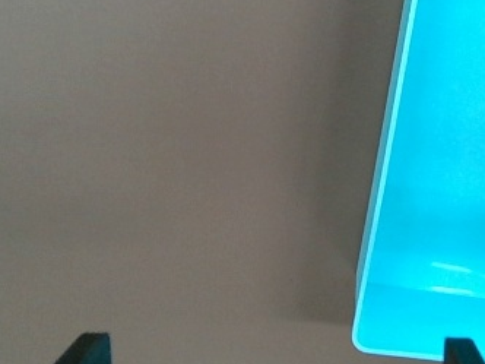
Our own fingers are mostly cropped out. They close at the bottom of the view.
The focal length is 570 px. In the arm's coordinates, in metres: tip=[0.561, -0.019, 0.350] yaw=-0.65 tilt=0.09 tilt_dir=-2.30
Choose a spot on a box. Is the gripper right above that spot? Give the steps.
Box: pixel (386, 157)
Where the gripper would land: (305, 128)
Offset right in the picture ≈ 0.062 m
Offset up in the picture ≈ -0.008 m
Picture right, in the arm's axes = (cos(yaw), sin(yaw)) = (cos(-0.65), sin(-0.65)) = (0.796, -0.605)
Picture up, in the arm's axes = (-sin(yaw), cos(yaw)) = (0.605, 0.796)
Move = offset right · picture right + offset up · picture up = 0.062 · (0.796, -0.605) + (-0.008) · (0.605, 0.796) = (0.045, -0.044) m
Target = tip + move = (0.561, -0.019) + (0.045, -0.044) = (0.606, -0.063) m
Length of the move = √(0.045² + (-0.044)²) = 0.063 m
Lined up (within 0.02 m)? 0.063 ≥ 0.02, so no
